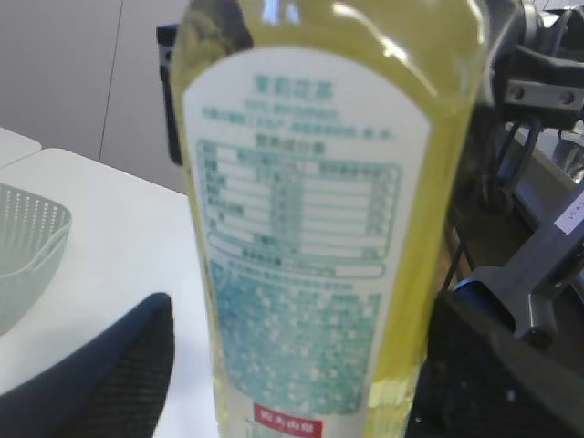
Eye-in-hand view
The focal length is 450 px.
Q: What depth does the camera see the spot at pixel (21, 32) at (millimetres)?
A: approx. 1249 millimetres
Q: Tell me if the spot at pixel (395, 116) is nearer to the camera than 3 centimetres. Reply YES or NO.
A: NO
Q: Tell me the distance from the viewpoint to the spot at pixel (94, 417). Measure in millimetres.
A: approx. 76 millimetres
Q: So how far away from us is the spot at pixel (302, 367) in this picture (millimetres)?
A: approx. 96 millimetres
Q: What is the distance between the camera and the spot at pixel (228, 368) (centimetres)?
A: approx. 10.8 centimetres
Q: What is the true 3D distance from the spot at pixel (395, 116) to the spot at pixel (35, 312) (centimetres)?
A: approx. 52.5 centimetres
